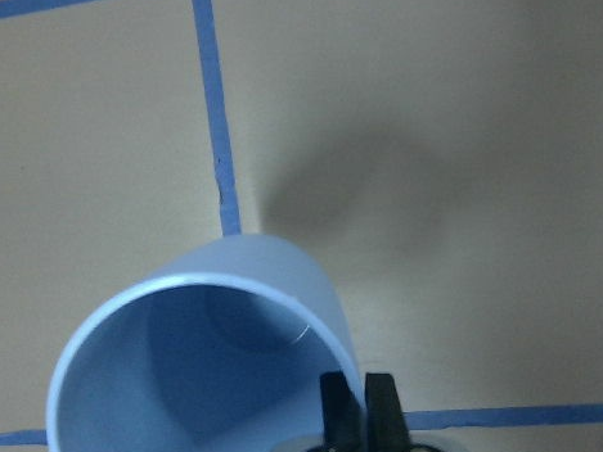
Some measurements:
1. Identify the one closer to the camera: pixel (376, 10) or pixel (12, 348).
Pixel (376, 10).
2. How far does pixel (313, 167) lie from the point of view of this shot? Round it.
The camera is 31 cm from pixel (313, 167).
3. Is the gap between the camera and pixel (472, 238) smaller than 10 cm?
no
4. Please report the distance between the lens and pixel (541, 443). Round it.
About 32 cm from the camera.
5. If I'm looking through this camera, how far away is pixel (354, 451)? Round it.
Roughly 12 cm from the viewpoint.
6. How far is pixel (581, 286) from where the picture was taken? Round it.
Around 30 cm.
